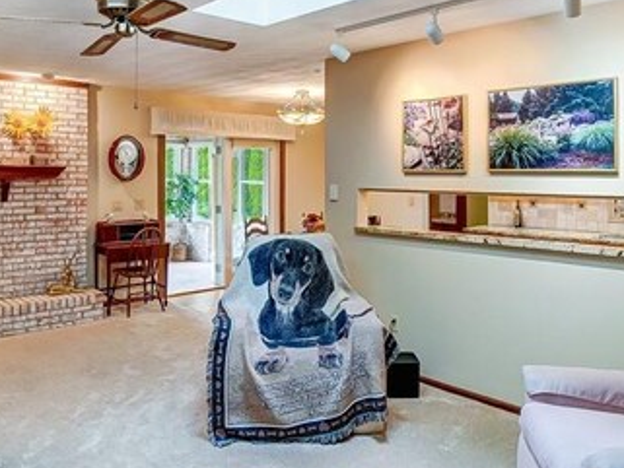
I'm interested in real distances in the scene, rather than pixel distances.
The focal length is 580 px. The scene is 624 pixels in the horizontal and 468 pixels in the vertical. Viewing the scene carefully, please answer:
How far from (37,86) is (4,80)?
305 mm

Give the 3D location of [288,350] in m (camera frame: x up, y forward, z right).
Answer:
(-0.63, 3.30, -0.13)

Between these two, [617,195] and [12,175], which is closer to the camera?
[617,195]

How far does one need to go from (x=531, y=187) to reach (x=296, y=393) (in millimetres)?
1828

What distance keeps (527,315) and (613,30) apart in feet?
5.59

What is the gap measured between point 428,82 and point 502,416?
2176mm

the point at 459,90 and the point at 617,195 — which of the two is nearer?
the point at 617,195

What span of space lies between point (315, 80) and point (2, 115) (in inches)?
120

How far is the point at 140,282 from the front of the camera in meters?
6.43

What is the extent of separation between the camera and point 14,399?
3.79 meters

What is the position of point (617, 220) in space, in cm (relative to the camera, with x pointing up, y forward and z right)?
(13, 479, 250)

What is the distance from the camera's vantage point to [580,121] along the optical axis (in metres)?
3.23

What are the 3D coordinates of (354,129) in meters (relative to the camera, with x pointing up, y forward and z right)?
(0.84, 4.46, 0.33)

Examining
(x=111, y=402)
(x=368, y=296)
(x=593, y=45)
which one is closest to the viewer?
(x=593, y=45)

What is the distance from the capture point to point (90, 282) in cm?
613

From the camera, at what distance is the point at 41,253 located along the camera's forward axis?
5.73 m

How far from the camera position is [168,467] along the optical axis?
9.74 feet

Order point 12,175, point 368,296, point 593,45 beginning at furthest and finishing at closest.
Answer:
point 12,175 > point 368,296 > point 593,45

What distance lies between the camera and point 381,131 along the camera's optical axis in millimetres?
4275

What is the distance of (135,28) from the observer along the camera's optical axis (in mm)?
2717

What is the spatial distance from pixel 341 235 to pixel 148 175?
9.59ft

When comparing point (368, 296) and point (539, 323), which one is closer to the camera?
point (539, 323)

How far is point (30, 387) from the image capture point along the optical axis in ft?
13.1
